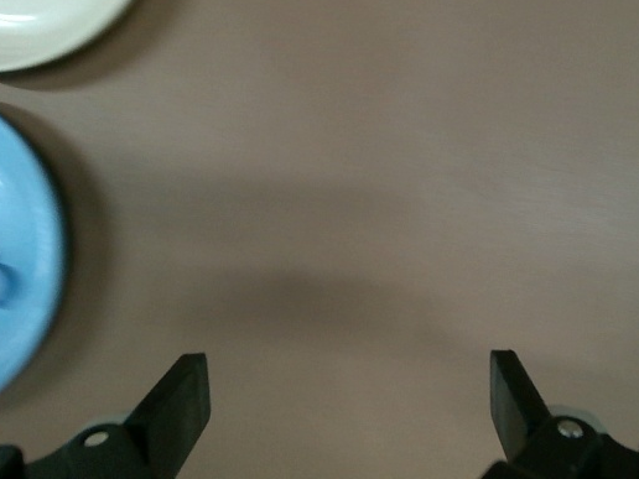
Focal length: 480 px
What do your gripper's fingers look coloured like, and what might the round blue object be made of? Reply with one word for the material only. Plastic
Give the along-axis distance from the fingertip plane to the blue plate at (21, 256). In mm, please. 123
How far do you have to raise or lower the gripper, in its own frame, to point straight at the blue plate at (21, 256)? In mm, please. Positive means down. -2
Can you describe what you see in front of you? I see a plain brownish surface that is mostly empty, with soft shadows across it. On the left edge there is part of a round blue object, and part of a pale rounded object shows in the top left corner. My two black gripper fingers reach in from the bottom corners.
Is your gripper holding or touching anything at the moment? No, nothing visible.
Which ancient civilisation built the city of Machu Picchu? Machu Picchu was built by the Inca civilisation.
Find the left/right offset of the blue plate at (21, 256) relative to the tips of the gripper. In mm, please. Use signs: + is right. -204
